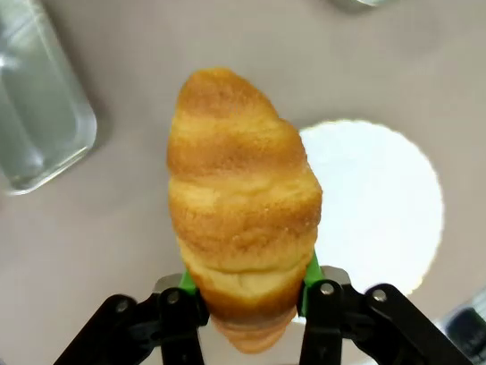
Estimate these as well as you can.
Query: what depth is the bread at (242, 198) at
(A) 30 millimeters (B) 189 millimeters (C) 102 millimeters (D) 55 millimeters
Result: (C) 102 millimeters
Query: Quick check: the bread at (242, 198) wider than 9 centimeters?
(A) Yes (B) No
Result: (B) No
